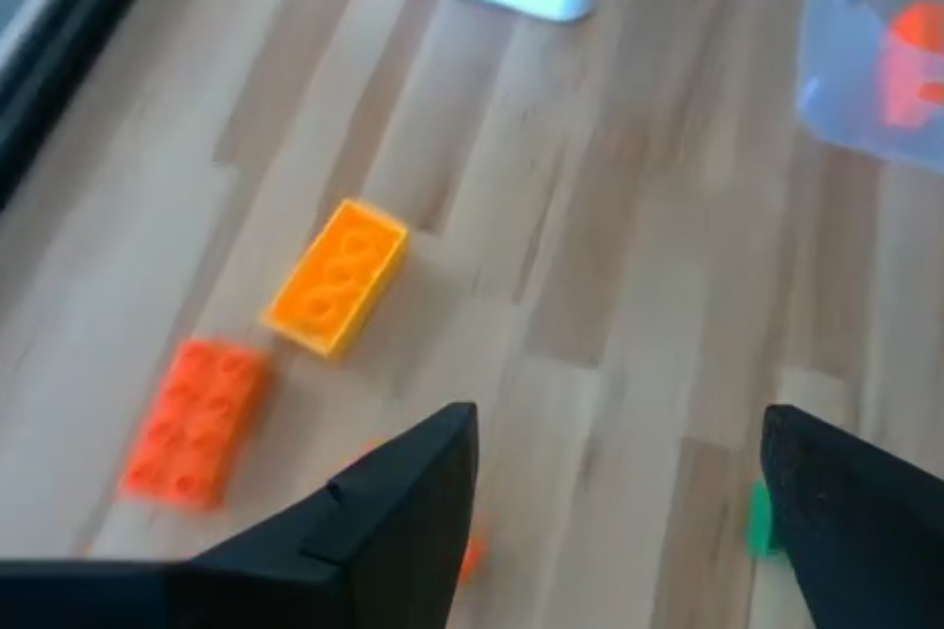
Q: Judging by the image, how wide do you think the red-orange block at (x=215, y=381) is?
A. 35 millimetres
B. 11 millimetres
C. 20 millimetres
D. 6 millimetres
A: A
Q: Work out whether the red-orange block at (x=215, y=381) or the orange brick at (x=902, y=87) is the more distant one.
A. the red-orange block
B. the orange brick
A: B
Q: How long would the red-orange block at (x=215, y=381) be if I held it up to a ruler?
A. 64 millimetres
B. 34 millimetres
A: A
